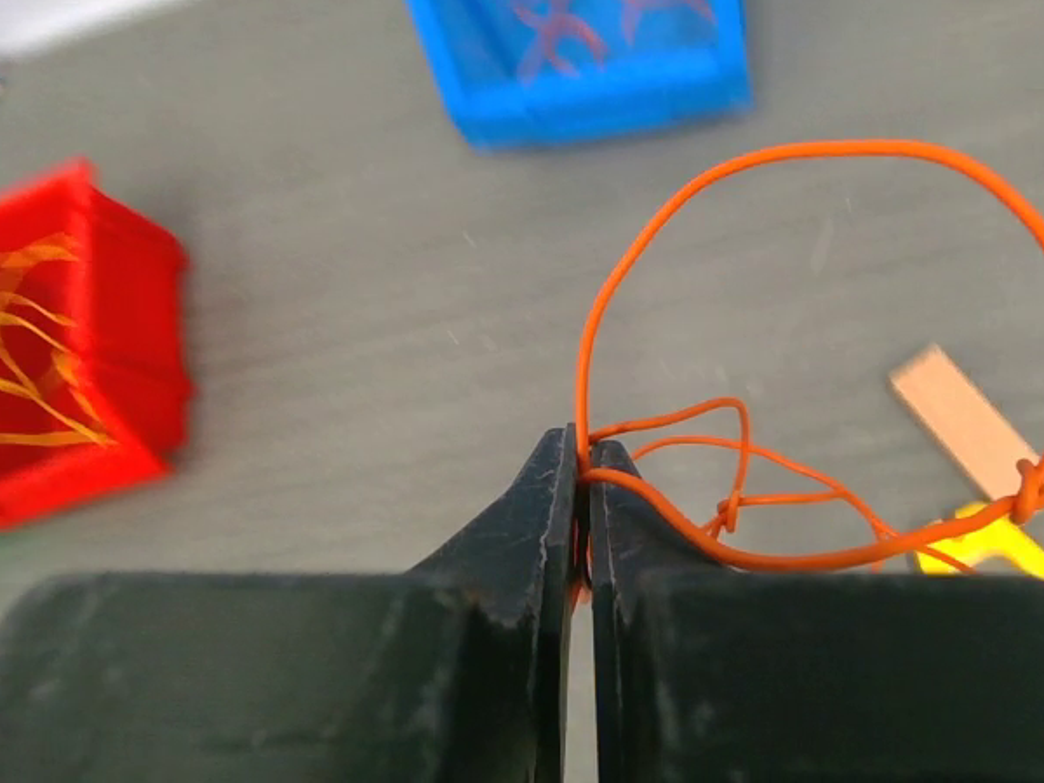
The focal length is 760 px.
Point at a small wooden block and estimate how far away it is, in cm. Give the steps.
Position in the image: (985, 444)
Edges: (941, 444), (988, 402)
Size in pixels = sqrt((988 - 941)^2 + (444 - 402)^2) = 63 px
Actual size ≈ 2.6 cm
Distance = focal length * actual size / size in pixels = 760 * 2.6 / 63 = 31.4 cm
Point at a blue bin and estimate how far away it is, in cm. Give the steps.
Position in the image: (667, 73)
Edges: (425, 47), (743, 47)
Size in pixels = 743 - 425 = 318 px
Actual size ≈ 15.1 cm
Distance = focal length * actual size / size in pixels = 760 * 15.1 / 318 = 36.1 cm
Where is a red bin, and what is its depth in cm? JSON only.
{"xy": [108, 287], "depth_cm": 40.9}
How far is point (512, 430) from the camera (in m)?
0.39
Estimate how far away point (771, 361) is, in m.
0.36
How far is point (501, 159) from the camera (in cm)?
43.9
